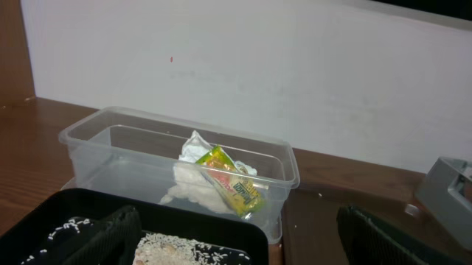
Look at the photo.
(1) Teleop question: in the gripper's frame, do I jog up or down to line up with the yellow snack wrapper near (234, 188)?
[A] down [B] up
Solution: [A]
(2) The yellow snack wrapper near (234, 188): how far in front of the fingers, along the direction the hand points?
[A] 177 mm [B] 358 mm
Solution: [A]
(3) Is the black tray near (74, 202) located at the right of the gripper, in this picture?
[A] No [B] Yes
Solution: [A]
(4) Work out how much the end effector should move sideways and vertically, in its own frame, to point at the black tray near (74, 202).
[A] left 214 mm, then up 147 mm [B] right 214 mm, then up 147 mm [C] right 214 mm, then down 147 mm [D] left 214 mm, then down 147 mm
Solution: [D]
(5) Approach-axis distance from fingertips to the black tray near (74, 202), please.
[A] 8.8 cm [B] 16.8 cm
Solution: [B]
